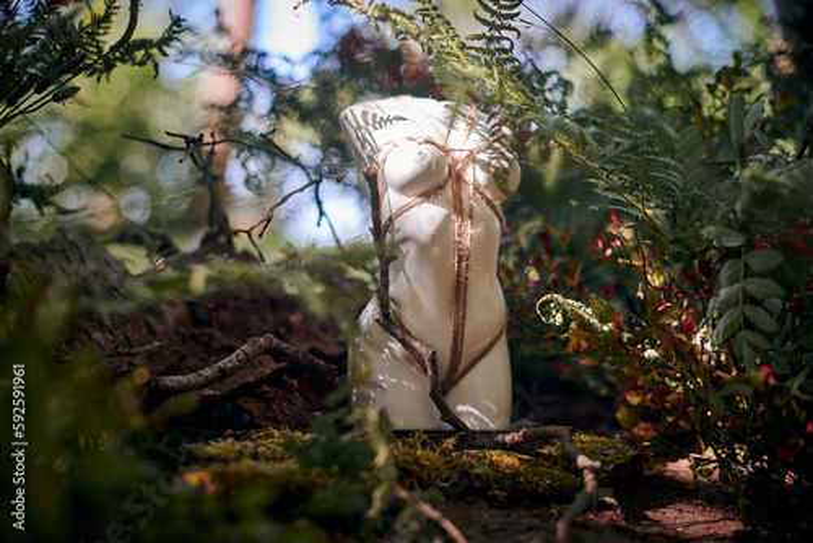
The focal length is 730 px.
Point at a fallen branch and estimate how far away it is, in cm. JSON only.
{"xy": [231, 366], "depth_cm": 44.2}
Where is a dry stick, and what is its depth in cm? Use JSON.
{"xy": [394, 327], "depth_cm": 49.1}
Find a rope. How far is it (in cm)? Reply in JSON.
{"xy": [459, 236], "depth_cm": 51.7}
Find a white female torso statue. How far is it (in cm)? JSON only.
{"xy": [433, 262], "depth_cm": 51.3}
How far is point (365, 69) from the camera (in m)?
0.67
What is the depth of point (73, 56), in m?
0.46
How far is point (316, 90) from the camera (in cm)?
65.8
